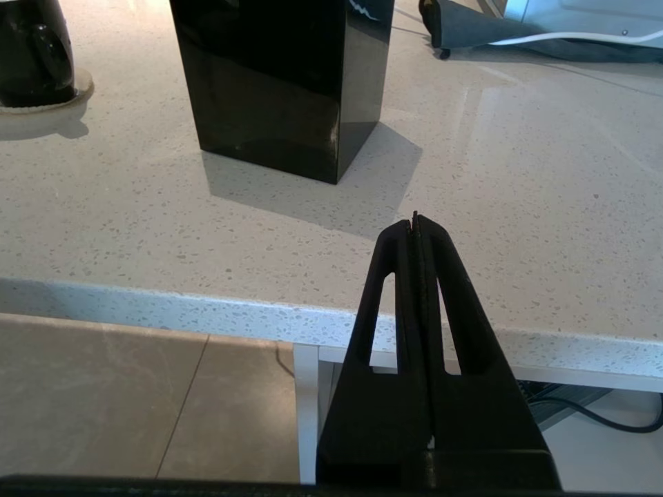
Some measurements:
What's the z-distance of the spot at pixel (291, 196) from the camera? 0.352 m
Find out if the spot at pixel (391, 146) is farther than 0.26 m from the camera yep
The spot at pixel (122, 311) or the spot at pixel (521, 33), which one's closer? the spot at pixel (122, 311)
